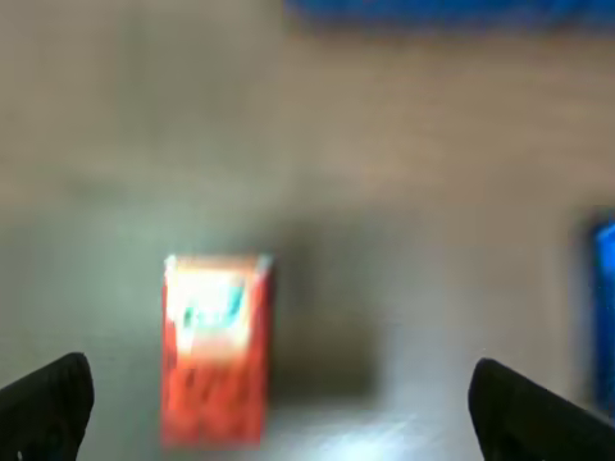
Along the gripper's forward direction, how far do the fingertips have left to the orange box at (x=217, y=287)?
0.056 meters
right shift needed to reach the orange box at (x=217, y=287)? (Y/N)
N
